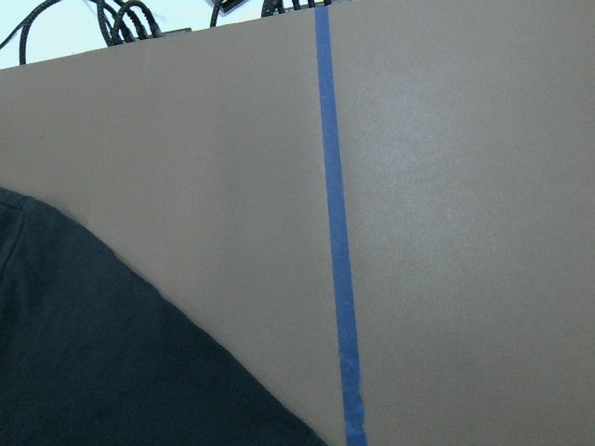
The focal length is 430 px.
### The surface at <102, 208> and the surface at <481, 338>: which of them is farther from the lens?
the surface at <102, 208>

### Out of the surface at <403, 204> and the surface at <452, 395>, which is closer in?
the surface at <452, 395>

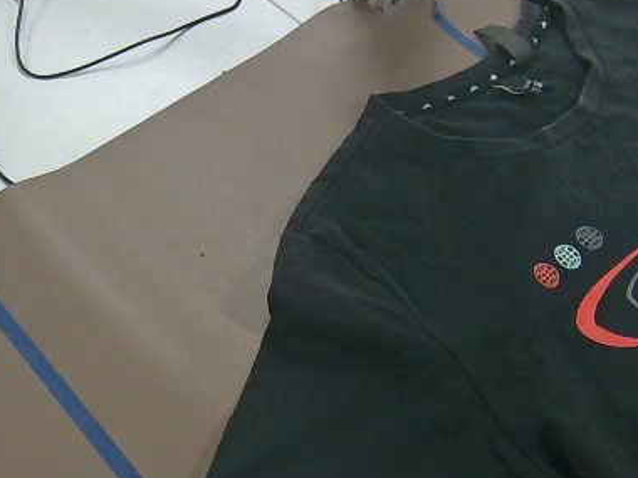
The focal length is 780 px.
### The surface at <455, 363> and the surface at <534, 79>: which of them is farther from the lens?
the surface at <534, 79>

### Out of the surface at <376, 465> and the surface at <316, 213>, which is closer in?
the surface at <376, 465>

